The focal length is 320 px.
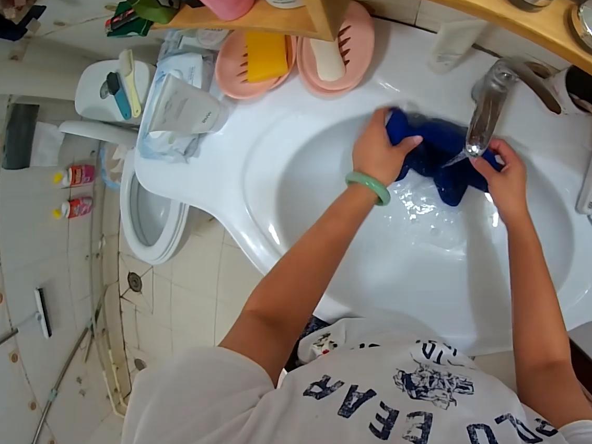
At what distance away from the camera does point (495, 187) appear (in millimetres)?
377

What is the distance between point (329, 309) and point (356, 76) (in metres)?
0.39

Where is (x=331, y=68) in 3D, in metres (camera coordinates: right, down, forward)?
(0.041, -0.234, 0.449)

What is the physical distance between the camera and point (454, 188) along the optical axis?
22.49 inches

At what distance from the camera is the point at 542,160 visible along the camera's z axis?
41.8cm

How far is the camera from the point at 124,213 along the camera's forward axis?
117.6cm

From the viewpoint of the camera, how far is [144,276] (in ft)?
5.77

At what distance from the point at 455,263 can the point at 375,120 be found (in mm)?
348

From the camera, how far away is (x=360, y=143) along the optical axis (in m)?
0.43

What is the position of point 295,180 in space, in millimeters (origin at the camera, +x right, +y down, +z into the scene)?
(-3, -70, 540)

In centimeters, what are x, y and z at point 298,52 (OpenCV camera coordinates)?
(-1.2, -26.5, 45.6)

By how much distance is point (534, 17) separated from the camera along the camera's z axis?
135 mm

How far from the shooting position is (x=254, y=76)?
47.1cm

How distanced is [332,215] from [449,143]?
26.5 cm

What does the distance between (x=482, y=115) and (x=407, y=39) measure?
0.626ft

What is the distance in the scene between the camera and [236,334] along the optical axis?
327 millimetres
